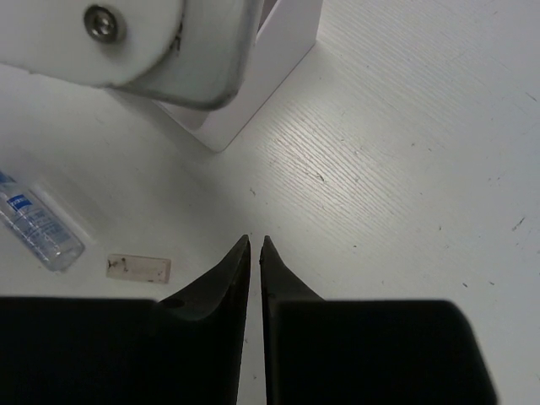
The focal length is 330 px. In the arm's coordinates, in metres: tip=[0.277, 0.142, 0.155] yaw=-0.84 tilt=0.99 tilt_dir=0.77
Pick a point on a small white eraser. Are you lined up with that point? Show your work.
Small white eraser: pixel (122, 266)
Going straight down, the gripper lands at: (274, 242)
Gap right in the picture ≈ -0.138 m
Gap up in the picture ≈ -0.023 m
Picture right, in the arm's axes = (cos(yaw), sin(yaw)) = (cos(-0.84), sin(-0.84)) = (0.667, -0.745)
Picture up, in the arm's axes = (-sin(yaw), cos(yaw)) = (0.745, 0.667)
Move = gap right · picture right + gap up · picture up = -0.138 · (0.667, -0.745) + (-0.023) · (0.745, 0.667) = (-0.109, 0.087) m
Goal = tip + move = (0.277, 0.142) + (-0.109, 0.087) = (0.168, 0.229) m
Distance to move = √((-0.109)² + 0.087²) = 0.139 m
Lined up (within 0.02 m)? 0.139 ≥ 0.02, so no
